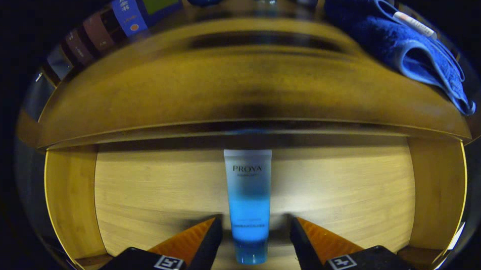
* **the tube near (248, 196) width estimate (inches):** 1.4
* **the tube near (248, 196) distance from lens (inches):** 5.2
